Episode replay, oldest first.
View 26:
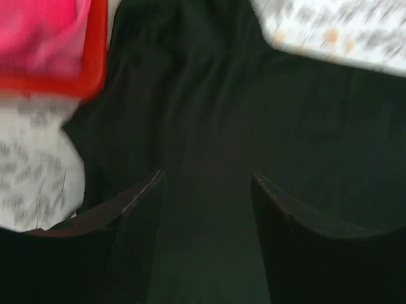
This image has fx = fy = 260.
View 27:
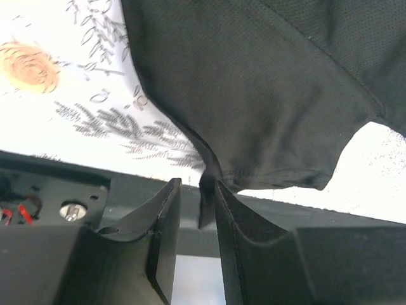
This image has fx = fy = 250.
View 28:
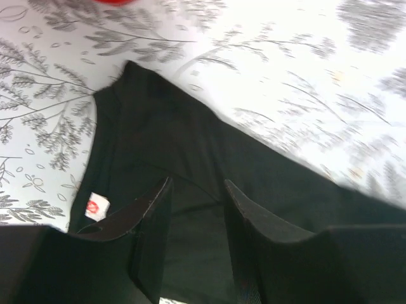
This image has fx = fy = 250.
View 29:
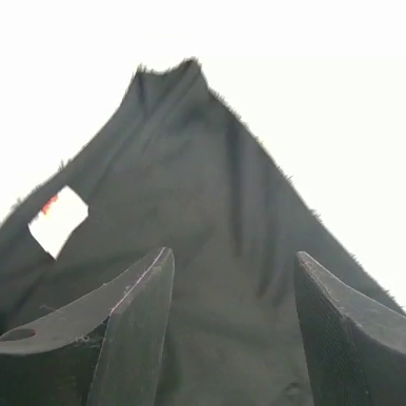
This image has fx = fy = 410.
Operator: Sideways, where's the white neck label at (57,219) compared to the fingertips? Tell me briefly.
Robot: 9.7cm left, roughly.
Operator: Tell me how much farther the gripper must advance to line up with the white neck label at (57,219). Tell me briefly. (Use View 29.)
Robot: 6.0cm.
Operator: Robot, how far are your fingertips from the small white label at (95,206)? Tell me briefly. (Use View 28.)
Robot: About 12.8cm from the small white label at (95,206).
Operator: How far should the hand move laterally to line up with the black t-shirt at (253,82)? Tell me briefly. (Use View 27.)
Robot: 3.3cm right to line up with the black t-shirt at (253,82).
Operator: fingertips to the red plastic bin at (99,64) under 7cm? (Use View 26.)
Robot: No
